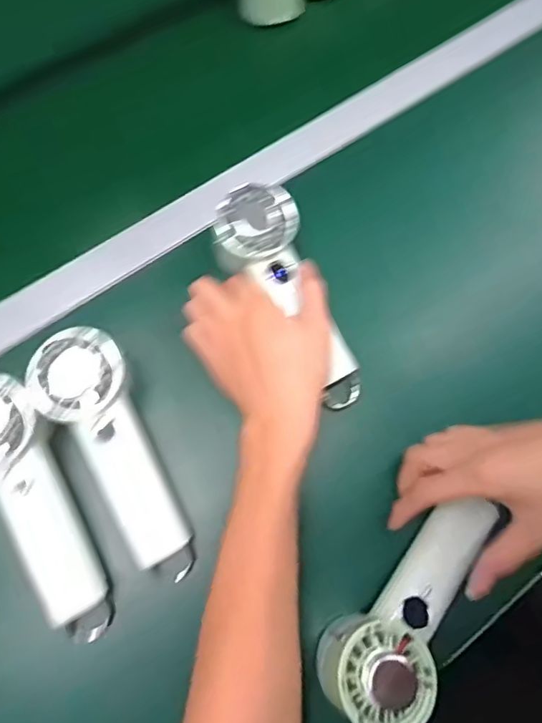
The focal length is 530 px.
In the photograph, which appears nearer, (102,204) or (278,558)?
(278,558)

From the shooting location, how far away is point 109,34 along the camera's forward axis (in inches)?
26.91

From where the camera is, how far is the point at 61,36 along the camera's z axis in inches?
26.34

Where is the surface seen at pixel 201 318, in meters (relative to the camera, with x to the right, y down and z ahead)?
(-0.055, -0.036, 0.417)

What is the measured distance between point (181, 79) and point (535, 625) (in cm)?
73.9

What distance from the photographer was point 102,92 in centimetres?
70.3

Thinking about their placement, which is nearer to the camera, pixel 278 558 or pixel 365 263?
pixel 278 558

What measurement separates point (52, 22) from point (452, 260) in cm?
61.3

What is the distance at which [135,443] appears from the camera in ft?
1.318

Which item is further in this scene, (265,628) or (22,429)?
(22,429)

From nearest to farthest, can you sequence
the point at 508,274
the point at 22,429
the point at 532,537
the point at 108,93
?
the point at 532,537 → the point at 22,429 → the point at 508,274 → the point at 108,93

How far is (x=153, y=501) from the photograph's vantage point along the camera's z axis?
1.312 feet

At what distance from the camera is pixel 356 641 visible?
35.5 cm

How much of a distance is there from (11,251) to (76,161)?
0.511 feet

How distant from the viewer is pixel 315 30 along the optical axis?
0.639 m

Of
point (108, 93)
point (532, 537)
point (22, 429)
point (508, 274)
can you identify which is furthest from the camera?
point (108, 93)

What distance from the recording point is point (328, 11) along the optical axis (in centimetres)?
61.8

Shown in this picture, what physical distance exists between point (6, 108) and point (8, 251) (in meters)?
0.185

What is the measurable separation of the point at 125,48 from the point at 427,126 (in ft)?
1.387

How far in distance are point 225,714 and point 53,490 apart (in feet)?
0.605

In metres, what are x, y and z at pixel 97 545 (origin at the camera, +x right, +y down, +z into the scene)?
(-0.130, 0.135, 0.406)

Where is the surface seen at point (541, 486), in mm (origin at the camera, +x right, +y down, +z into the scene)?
(165, 75, 330)

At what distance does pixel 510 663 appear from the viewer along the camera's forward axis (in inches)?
15.85
